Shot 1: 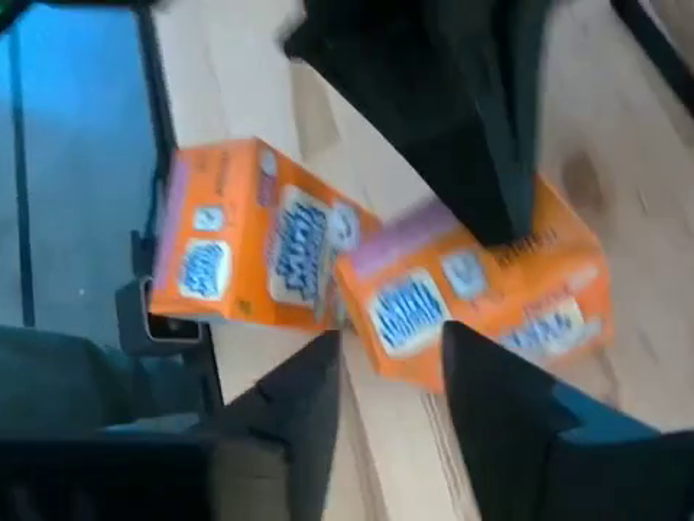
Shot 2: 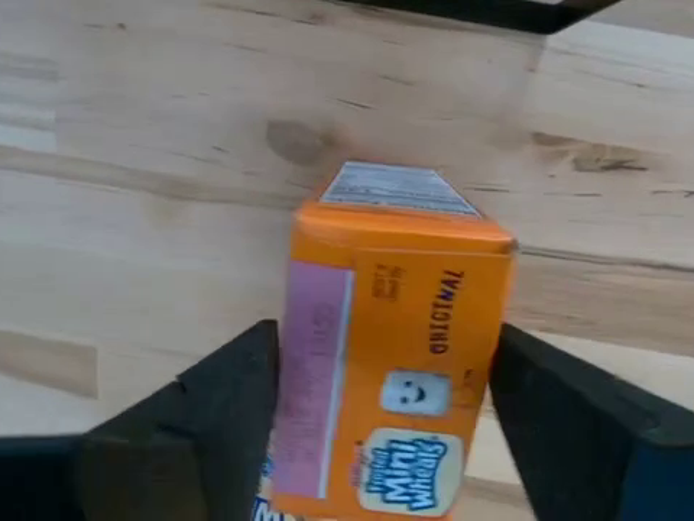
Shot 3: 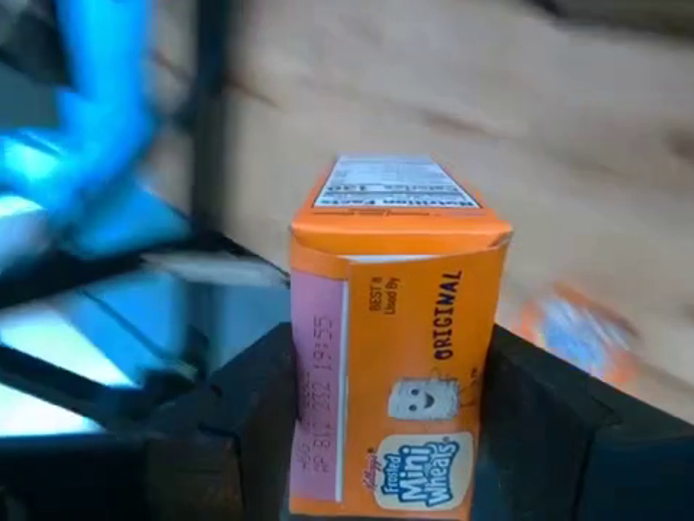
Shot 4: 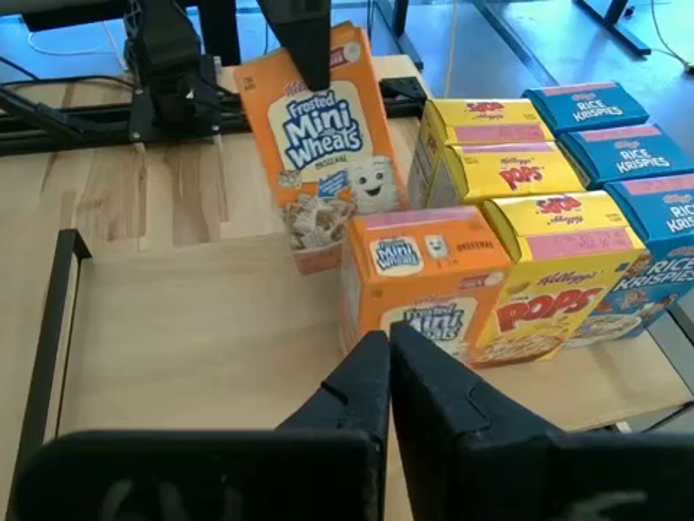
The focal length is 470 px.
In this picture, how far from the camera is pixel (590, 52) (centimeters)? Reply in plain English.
Looks like 304.4 centimeters.

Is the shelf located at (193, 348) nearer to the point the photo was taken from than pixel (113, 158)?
yes

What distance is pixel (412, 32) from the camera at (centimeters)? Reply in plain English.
Roughly 301.2 centimeters.

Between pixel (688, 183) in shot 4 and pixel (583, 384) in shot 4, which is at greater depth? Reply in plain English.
That's pixel (583, 384) in shot 4.

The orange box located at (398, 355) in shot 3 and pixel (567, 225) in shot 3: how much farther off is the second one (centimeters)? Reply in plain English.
Close to 27.0 centimeters.

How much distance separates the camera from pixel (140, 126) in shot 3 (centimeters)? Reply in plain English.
66.9 centimeters.

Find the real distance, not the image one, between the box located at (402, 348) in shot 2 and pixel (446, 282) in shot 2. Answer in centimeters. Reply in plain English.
Around 1.5 centimeters.

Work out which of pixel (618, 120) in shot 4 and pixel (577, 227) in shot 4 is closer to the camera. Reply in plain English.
Pixel (577, 227) in shot 4, by the look of it.

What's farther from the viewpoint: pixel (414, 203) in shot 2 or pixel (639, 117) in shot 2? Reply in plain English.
It would be pixel (639, 117) in shot 2.

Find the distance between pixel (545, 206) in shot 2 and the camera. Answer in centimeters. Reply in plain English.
Roughly 20.2 centimeters.

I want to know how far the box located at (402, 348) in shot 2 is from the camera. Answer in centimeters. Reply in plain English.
Depth: 9.0 centimeters.

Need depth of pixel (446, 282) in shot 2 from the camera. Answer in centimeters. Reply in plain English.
Pixel (446, 282) in shot 2 sits about 8.6 centimeters away.

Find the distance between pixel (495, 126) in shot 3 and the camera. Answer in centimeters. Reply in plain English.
37.1 centimeters, roughly.

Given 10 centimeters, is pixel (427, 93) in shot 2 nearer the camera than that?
no

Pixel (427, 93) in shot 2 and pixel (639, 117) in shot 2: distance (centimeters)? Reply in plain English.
Somewhere around 8.7 centimeters.

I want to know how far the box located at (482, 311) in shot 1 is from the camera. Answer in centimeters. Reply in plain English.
Close to 12.1 centimeters.

